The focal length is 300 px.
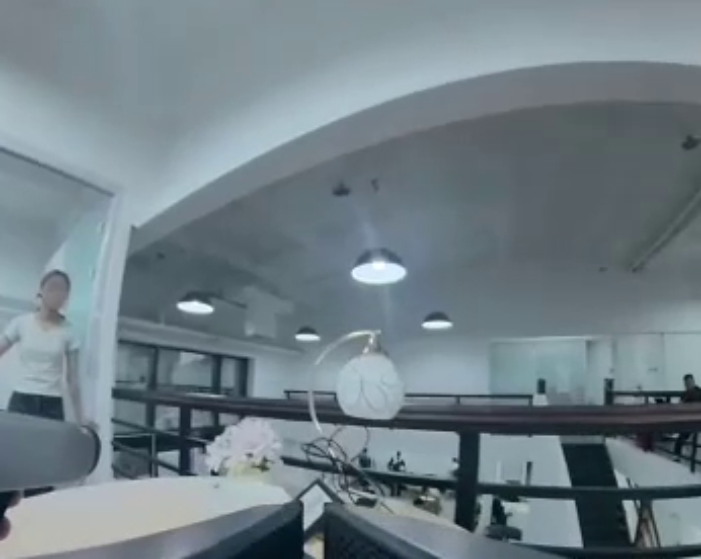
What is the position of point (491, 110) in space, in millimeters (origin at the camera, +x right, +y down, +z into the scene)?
(580, -719, 1227)

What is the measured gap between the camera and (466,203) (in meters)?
3.43

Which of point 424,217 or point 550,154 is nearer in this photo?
point 550,154

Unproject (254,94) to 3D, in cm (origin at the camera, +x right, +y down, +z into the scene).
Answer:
(-55.6, -117.1, 180.8)

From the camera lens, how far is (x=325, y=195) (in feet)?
10.96

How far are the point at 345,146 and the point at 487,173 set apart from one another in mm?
2101

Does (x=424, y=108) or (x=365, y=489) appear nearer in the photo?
(x=365, y=489)

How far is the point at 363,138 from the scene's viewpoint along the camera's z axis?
1.42 metres

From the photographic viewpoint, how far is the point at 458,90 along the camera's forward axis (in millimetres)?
1159

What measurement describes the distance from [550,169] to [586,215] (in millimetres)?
999

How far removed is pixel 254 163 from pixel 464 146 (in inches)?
79.09

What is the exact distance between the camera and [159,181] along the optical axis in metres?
2.05

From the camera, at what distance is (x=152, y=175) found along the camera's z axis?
2.11m

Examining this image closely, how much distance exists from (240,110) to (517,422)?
211.0 centimetres

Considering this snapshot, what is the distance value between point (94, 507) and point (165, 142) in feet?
8.54

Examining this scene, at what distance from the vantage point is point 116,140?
6.111ft

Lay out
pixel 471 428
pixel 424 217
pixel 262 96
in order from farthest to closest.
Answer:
pixel 424 217
pixel 262 96
pixel 471 428

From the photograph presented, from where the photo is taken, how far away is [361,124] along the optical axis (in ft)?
4.41

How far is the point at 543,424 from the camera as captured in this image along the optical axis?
0.69m

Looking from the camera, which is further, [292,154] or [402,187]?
[402,187]

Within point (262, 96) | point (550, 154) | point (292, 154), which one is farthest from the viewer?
point (550, 154)

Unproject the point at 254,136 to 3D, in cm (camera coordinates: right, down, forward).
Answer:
(-48.8, -77.7, 159.5)

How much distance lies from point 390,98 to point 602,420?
1321mm
